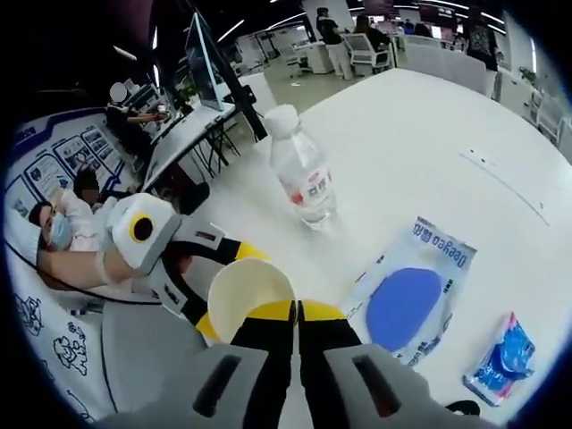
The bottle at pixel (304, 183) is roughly five centimetres across.
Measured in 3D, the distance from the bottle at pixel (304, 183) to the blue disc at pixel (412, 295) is eighteen centimetres.
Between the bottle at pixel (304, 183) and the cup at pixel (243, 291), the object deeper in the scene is the bottle.
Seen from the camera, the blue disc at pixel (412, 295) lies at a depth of seventeen centimetres.
